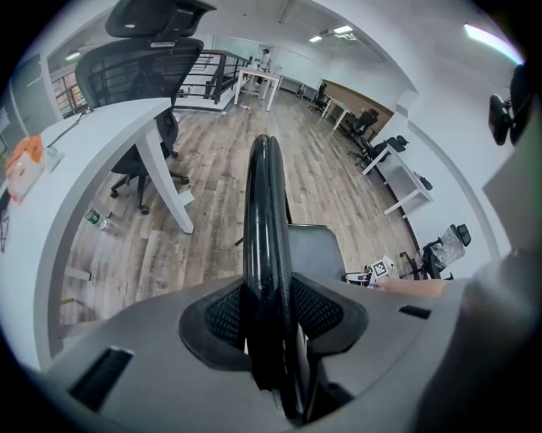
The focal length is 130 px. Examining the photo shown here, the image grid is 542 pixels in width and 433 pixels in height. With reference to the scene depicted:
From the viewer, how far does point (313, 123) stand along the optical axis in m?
2.876

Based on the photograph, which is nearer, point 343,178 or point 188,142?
point 188,142

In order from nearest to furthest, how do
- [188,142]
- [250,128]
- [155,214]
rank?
[155,214], [188,142], [250,128]

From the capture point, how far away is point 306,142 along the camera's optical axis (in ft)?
6.634

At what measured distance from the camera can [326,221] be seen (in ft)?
3.955

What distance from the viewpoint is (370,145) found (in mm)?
2121

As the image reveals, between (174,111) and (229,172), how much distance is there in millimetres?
1879

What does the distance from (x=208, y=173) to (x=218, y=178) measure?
0.100 m

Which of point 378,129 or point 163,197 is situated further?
point 378,129

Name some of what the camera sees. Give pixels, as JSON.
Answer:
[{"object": "mesh office chair", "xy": [140, 68]}, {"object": "white desk", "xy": [102, 145]}]

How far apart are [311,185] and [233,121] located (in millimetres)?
1555

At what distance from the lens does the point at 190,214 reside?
81.1 cm

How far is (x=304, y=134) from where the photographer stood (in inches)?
87.62

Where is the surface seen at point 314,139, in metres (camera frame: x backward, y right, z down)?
(-2.244, 0.862, -1.441)

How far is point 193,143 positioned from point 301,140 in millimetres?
1676

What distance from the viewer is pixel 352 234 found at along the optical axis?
122.4 cm

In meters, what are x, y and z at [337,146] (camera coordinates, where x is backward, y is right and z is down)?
(-2.470, 1.482, -1.456)

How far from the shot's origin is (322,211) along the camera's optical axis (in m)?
1.256
